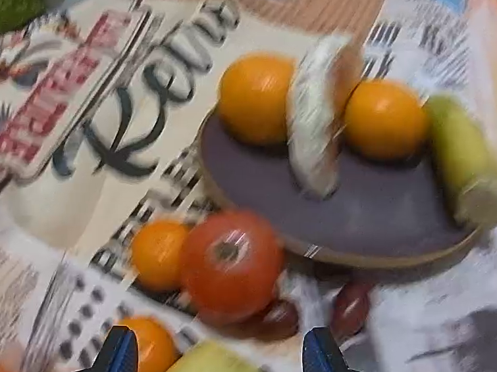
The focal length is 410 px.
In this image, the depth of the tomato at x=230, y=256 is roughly 169 mm.
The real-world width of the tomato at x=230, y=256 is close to 46 mm.
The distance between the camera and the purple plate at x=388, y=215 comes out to 230 mm.
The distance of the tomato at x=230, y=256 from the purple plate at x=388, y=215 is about 116 mm.
